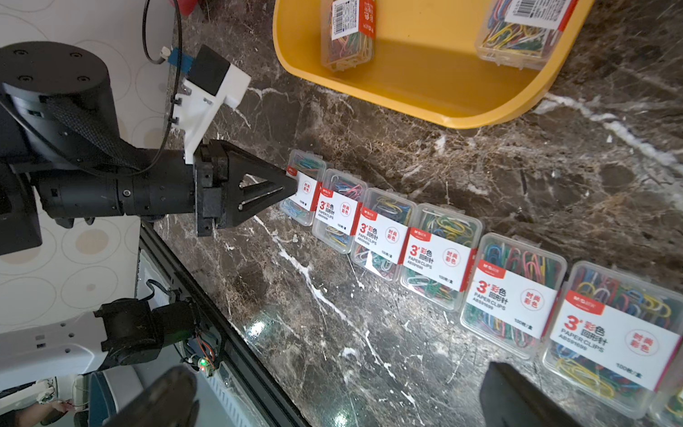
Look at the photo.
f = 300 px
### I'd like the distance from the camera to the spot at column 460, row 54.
Approximately 0.237m.

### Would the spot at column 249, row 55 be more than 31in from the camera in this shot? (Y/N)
N

